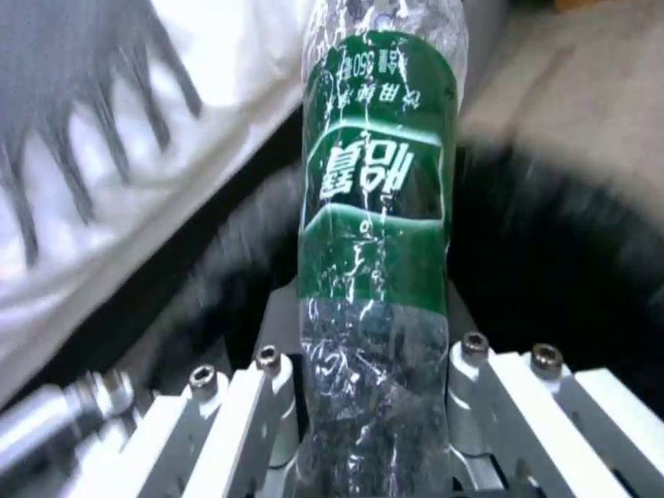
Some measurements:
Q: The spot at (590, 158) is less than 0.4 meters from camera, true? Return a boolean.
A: False
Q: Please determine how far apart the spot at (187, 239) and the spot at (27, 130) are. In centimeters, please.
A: Roughly 20.3 centimeters
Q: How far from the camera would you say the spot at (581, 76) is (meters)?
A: Roughly 0.772 meters
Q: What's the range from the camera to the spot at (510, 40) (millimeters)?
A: Roughly 1047 millimeters
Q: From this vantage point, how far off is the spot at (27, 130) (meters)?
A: Roughly 0.351 meters
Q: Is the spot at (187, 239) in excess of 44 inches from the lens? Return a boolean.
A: False
